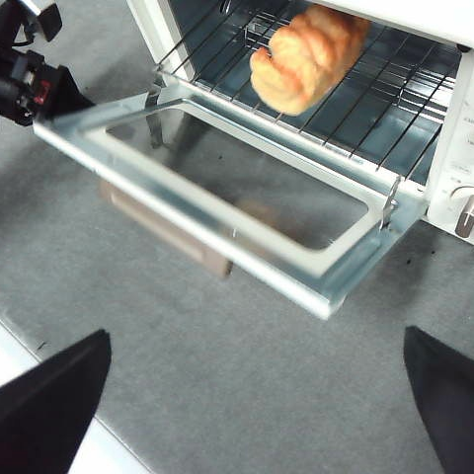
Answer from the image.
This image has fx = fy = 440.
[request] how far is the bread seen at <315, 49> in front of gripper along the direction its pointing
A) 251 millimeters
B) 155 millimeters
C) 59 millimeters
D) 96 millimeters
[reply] A
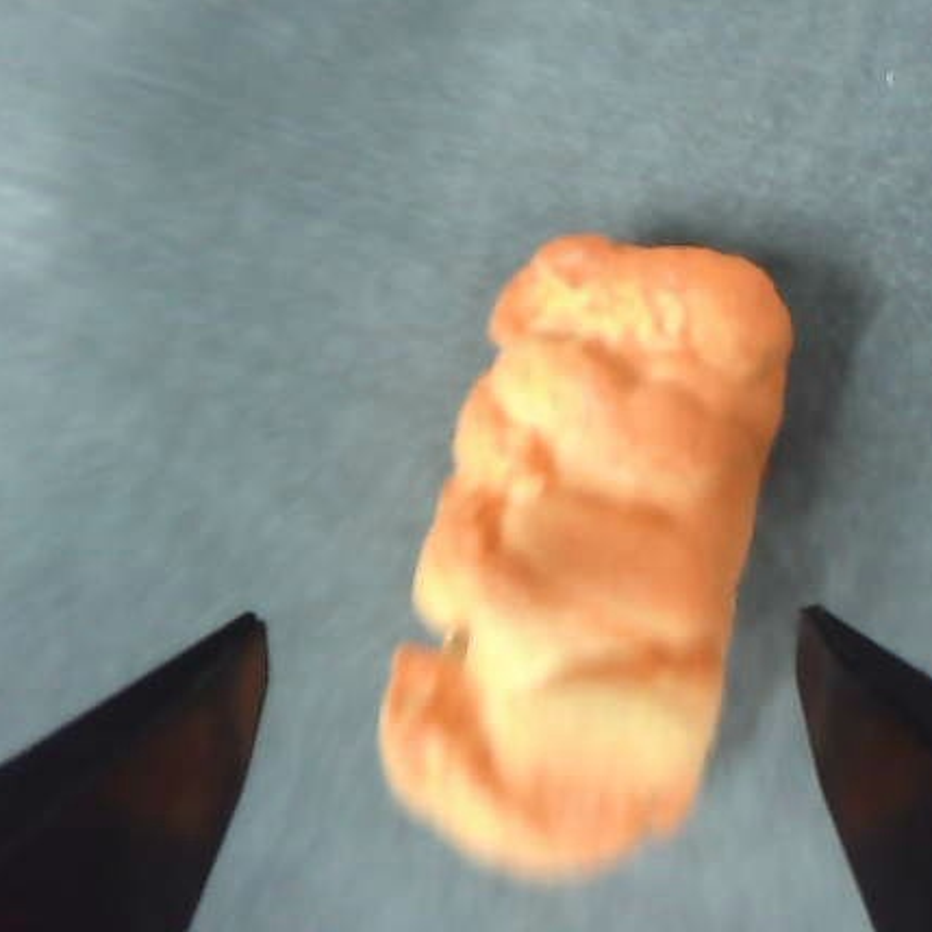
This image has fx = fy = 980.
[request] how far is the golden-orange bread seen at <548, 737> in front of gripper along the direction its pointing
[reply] 24 millimeters
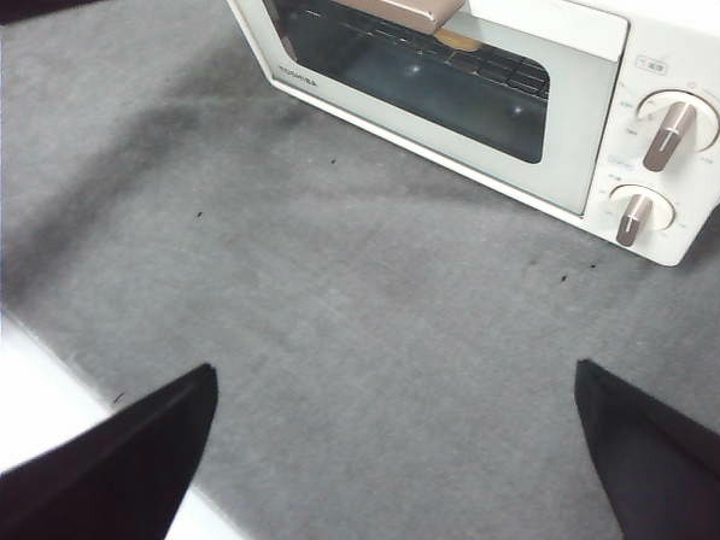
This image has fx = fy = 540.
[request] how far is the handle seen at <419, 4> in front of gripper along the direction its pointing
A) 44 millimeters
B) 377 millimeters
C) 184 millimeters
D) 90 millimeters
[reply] C
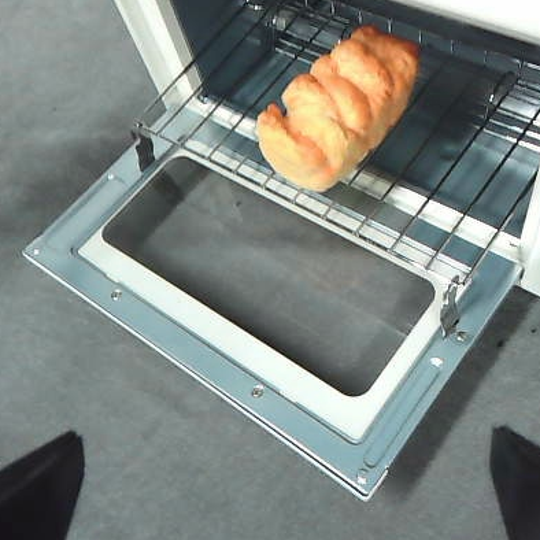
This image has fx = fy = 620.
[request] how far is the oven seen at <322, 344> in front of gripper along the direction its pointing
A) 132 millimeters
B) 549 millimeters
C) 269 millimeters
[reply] C
